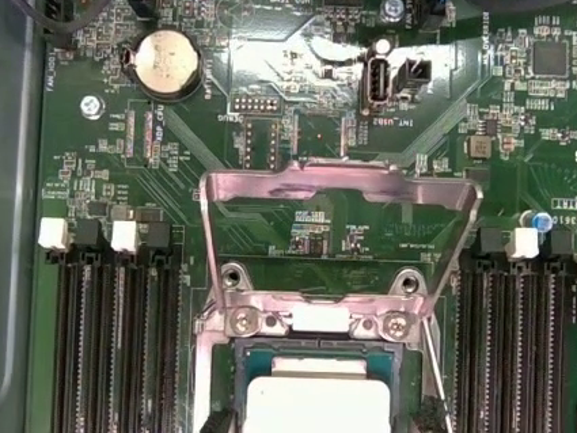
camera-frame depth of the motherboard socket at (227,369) 169 millimetres
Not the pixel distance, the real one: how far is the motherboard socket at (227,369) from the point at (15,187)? 85 millimetres
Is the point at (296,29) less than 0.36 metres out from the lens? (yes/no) yes
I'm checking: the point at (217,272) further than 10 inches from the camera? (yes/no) no
